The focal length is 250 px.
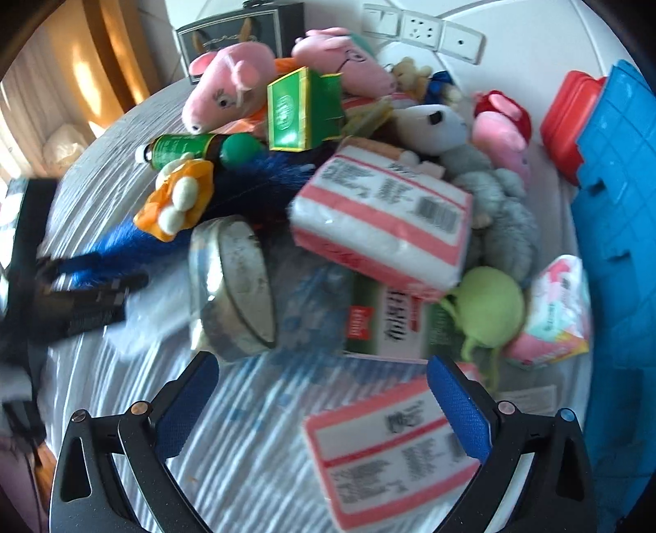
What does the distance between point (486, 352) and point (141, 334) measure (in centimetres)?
30.4

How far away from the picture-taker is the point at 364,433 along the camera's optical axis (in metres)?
0.122

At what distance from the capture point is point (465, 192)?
188 millimetres

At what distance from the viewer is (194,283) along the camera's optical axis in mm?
147

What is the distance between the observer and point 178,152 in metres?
0.208

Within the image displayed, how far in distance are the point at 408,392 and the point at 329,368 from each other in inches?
2.57

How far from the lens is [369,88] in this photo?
0.247 metres

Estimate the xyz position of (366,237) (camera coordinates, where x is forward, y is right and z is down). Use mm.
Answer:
(155, 25, -24)

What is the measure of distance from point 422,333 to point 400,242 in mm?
73

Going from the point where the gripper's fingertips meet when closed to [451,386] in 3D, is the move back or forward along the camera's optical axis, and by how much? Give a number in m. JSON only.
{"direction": "back", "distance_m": 0.044}

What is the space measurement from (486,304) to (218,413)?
220 mm

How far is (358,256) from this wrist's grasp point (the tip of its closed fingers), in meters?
0.065

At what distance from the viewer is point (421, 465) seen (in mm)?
109

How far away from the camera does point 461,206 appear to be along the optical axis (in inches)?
6.48

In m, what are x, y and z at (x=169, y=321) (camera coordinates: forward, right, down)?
(0.188, -0.137, 0.040)

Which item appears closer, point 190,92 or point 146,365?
point 146,365

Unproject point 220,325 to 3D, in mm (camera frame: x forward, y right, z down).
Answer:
(138, -63, 29)

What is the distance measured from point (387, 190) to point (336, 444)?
0.541 feet

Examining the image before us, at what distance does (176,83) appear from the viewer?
479 mm

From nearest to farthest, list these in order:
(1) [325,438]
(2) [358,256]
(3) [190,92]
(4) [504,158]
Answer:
(1) [325,438] < (2) [358,256] < (4) [504,158] < (3) [190,92]

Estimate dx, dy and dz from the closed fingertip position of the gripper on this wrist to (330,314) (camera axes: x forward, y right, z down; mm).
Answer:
(68, 2, -7)

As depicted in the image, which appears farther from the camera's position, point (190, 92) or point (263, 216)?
point (190, 92)

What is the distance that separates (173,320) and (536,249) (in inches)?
13.21

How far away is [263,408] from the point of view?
0.539 ft

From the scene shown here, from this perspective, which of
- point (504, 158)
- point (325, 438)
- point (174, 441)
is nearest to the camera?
point (174, 441)

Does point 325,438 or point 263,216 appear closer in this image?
point 325,438

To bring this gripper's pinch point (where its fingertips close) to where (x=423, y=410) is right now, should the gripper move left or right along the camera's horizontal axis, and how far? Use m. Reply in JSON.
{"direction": "right", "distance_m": 0.056}
